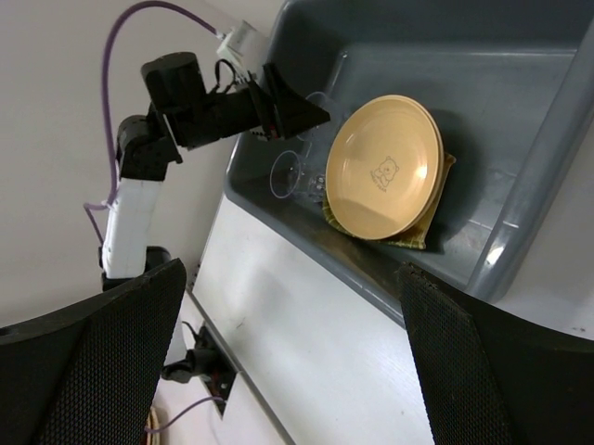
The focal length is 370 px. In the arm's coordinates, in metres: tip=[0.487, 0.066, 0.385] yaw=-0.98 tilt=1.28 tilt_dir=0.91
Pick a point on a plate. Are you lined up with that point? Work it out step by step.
Plate: pixel (384, 167)
Where the gripper would land if it went straight down: (548, 301)
Offset right in the picture ≈ -0.164 m
Offset up in the picture ≈ 0.193 m
Picture right, in the arm's axes = (cos(yaw), sin(yaw)) = (cos(-0.98), sin(-0.98)) = (0.557, -0.830)
Picture up, in the arm's axes = (-sin(yaw), cos(yaw)) = (0.830, 0.557)
Move = offset right × picture right + offset up × picture up = -0.164 × (0.557, -0.830) + 0.193 × (0.830, 0.557) = (0.069, 0.244) m
New position = tip + move = (0.487, 0.066) + (0.069, 0.244) = (0.556, 0.310) m
Distance to move = √(0.069² + 0.244²) = 0.254 m
Lined up (within 0.02 m)? 0.254 ≥ 0.02, so no
